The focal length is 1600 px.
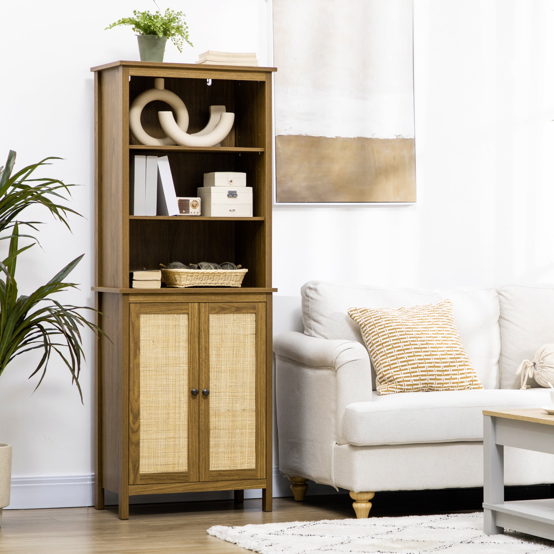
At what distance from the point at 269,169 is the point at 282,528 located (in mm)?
1559

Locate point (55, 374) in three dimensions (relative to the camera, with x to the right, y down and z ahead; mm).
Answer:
(-947, 416, 6842)

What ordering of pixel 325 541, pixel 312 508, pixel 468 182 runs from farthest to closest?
pixel 468 182
pixel 312 508
pixel 325 541

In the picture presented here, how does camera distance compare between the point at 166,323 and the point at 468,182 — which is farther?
the point at 468,182

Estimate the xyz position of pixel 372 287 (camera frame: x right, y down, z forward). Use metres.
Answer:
(0.43, 0.05, 7.24)

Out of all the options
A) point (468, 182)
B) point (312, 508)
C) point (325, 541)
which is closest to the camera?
point (325, 541)

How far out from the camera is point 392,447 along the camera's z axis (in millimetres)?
6088

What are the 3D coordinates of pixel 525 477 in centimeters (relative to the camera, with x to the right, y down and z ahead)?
(99, 80, 640)

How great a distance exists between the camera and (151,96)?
6558 mm

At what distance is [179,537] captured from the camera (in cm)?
570

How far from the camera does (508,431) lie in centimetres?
535

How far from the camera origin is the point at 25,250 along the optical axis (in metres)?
6.84

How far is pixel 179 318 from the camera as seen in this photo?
20.7 feet

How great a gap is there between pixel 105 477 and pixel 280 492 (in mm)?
939

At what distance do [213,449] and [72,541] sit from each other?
0.94 m

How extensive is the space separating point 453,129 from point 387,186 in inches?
20.3

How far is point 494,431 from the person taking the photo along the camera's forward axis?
5.45m

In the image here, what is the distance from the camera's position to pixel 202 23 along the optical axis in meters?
7.21

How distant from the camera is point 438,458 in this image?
20.3 ft

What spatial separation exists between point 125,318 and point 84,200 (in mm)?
898

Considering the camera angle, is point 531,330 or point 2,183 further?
point 531,330

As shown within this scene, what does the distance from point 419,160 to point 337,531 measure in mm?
2718

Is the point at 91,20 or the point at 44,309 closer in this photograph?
the point at 44,309
